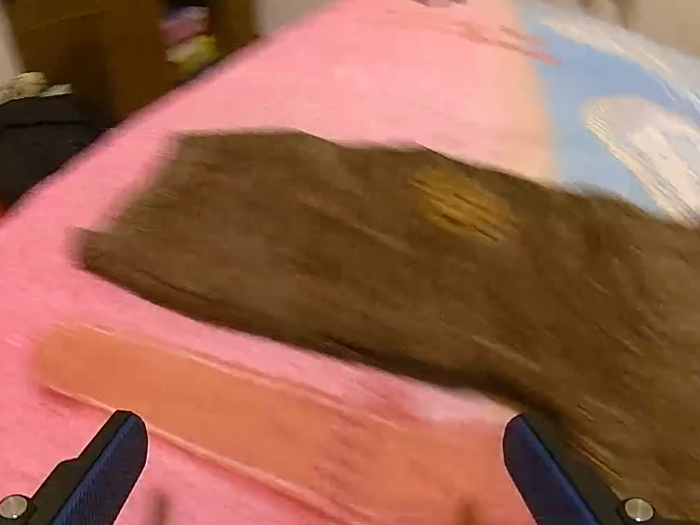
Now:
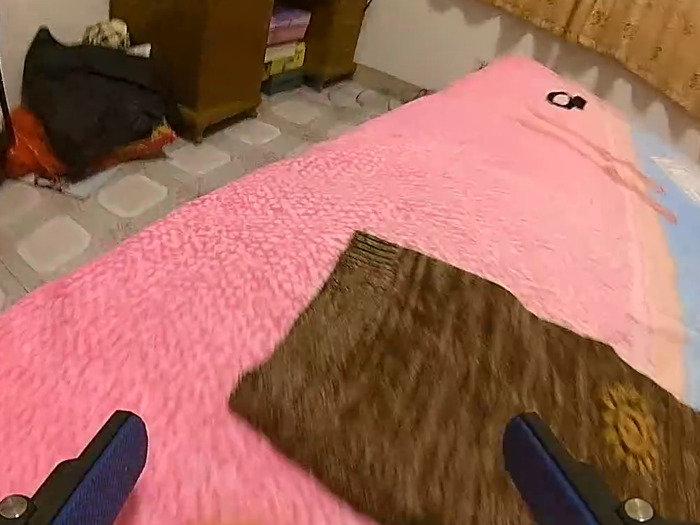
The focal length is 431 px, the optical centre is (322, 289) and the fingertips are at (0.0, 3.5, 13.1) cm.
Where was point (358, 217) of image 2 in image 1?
[181, 125]
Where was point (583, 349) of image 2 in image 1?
[388, 155]
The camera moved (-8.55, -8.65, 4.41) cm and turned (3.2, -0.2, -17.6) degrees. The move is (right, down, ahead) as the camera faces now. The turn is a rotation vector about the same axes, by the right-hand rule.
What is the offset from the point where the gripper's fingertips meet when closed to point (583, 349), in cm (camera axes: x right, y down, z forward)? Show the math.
Match in image 1: (388, 155)
Lens distortion: too large to triangulate
Depth by eye ≈ 21.0 cm
Right of the camera ≈ 14.7 cm
Down from the camera ≈ 3.4 cm
Offset = (right, down, depth) − fingertips = (14.7, 3.4, 21.0) − (0.0, 3.5, 13.1) = (14.7, -0.1, 7.9) cm
Between the fingers? no
